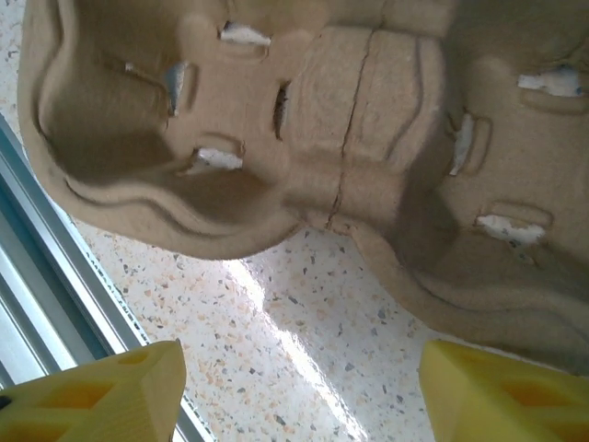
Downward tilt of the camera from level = 75 degrees
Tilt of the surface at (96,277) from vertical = 90 degrees
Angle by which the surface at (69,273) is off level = 2 degrees
